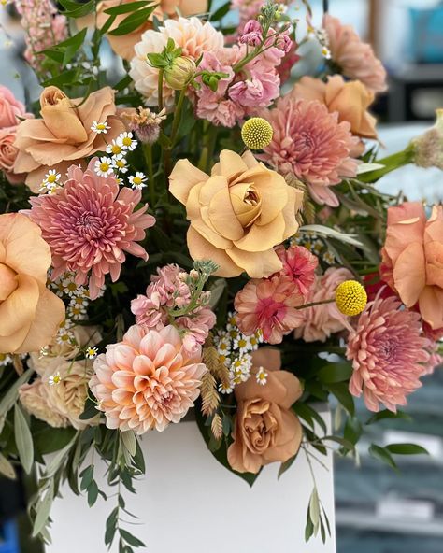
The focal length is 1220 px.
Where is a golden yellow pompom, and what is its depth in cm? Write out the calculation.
Location: (350, 298)
Edges: (349, 280), (352, 316)
Size in the image = √((352 − 349)² + (316 − 280)²) = 36 px
Physical size ≈ 3.0 cm
Depth = focal length × physical size ÷ size in the image = 1220 × 3.0 ÷ 36 = 101.7 cm
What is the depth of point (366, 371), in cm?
104.6
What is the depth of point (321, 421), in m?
1.141
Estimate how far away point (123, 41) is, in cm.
113.8
